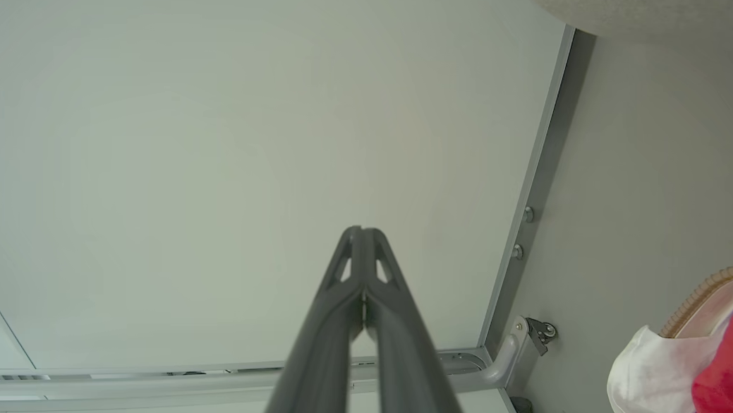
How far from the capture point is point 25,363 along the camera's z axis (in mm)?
772

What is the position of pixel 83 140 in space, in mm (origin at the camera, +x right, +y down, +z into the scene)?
(-504, -119, 581)

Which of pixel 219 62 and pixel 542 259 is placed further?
pixel 542 259

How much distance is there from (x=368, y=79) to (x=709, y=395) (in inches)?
23.48

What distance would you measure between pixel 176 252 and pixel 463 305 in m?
0.689

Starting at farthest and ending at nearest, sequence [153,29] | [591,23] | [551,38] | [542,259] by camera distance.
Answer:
[542,259] → [551,38] → [153,29] → [591,23]

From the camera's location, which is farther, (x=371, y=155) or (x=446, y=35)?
(x=371, y=155)

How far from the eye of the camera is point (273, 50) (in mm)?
568

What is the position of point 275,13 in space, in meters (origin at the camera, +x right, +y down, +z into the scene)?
(-0.146, -0.310, 0.543)

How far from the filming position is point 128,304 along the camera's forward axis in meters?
0.758

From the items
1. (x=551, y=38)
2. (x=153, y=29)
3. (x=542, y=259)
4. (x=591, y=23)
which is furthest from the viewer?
(x=542, y=259)

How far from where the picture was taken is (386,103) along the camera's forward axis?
24.72 inches

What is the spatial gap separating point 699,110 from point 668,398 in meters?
0.365

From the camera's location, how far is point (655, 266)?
1.723 ft

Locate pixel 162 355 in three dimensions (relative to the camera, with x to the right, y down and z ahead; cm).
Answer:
(-52.0, 38.1, 84.6)

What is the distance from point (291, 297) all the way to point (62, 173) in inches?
20.37

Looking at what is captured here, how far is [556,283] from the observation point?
2.474ft

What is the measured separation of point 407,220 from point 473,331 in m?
0.407

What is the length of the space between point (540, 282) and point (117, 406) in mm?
994

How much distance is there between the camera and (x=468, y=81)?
0.625 metres

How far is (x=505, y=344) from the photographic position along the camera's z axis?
79.0cm

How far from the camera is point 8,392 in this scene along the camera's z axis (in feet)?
2.299
